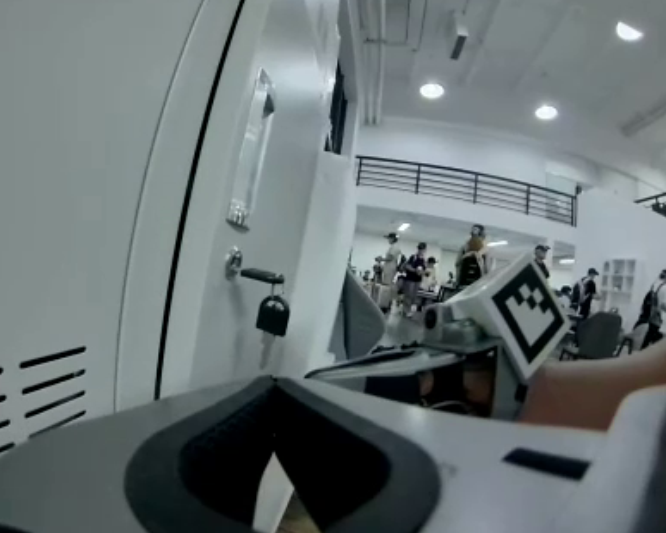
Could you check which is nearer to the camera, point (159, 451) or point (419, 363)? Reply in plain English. Point (159, 451) is closer to the camera.
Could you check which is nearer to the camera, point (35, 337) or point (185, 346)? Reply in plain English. Point (35, 337) is closer to the camera.
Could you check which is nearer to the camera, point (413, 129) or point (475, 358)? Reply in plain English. Point (475, 358) is closer to the camera.
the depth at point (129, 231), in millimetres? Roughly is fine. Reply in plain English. I'd say 93 millimeters.
